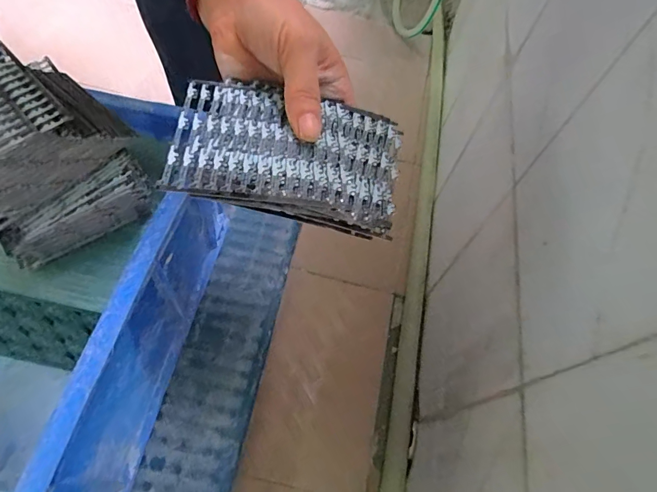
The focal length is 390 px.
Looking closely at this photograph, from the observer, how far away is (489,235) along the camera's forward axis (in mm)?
429

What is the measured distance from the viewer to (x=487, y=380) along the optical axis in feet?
1.17

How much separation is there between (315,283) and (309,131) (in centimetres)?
43.3

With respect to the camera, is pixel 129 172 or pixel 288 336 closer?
pixel 129 172

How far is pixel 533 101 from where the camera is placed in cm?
39.3

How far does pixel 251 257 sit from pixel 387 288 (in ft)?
0.85

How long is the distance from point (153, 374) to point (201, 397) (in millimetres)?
53

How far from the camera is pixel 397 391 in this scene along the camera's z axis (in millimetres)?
569

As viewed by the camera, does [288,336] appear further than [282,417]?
Yes

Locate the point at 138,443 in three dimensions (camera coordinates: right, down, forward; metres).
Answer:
(-0.178, 0.185, 0.365)

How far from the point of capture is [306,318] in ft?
1.97

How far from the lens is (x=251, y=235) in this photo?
1.664ft

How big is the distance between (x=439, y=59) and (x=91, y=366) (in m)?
0.98

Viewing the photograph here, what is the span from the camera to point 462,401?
401mm

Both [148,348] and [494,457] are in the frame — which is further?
[148,348]

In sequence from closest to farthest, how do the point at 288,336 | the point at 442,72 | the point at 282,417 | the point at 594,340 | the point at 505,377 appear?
the point at 594,340, the point at 505,377, the point at 282,417, the point at 288,336, the point at 442,72

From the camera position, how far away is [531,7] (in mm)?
467

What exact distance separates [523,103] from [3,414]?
2.001 feet

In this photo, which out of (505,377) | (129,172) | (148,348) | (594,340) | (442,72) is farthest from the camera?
(442,72)

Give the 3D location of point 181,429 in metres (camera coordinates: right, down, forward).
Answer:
(-0.146, 0.181, 0.385)

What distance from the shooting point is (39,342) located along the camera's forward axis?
0.36 m

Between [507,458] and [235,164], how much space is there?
0.928 feet

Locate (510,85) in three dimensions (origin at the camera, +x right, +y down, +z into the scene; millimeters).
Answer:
(221, -194, 472)
